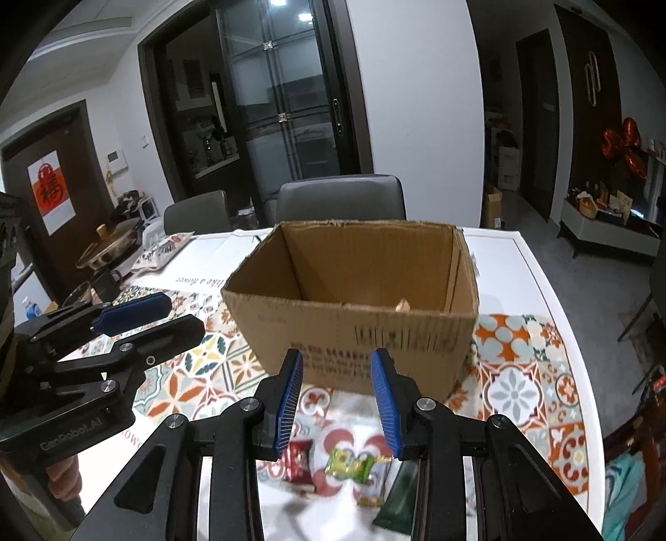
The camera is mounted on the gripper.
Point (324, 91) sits 1.10 m from the camera.
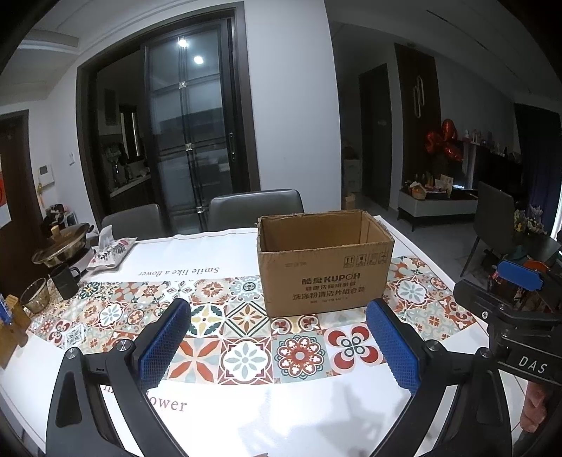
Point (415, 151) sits 2.09 m from the camera.
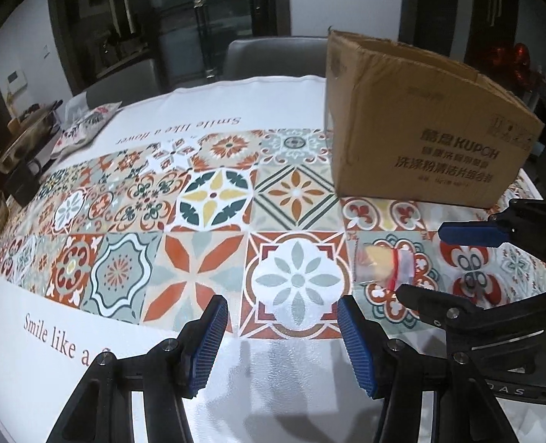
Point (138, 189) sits 0.28 m from the camera.
